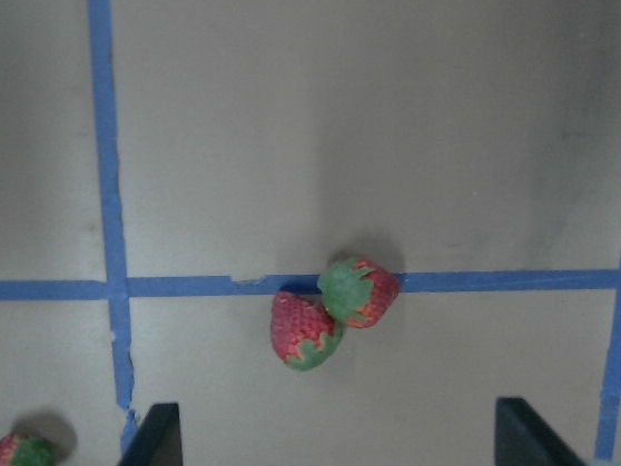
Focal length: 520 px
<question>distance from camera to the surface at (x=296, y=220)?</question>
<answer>Roughly 23.9 cm.</answer>
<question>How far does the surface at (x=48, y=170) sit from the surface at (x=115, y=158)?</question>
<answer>Around 3.1 cm.</answer>
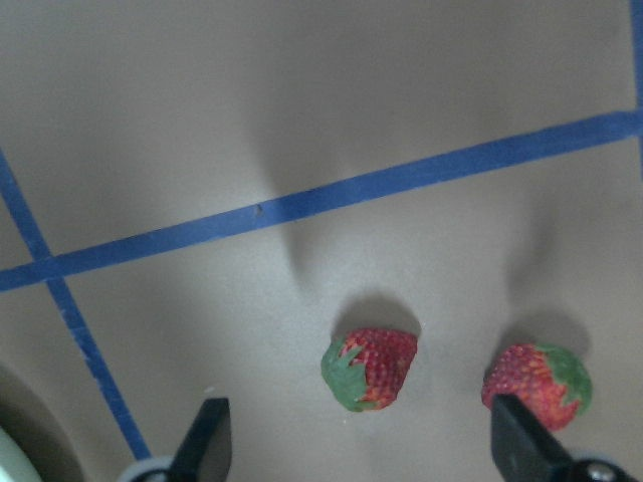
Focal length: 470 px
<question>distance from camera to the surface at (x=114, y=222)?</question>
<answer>Roughly 18.8 cm.</answer>
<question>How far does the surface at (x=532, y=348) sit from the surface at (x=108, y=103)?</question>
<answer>Around 17.9 cm.</answer>
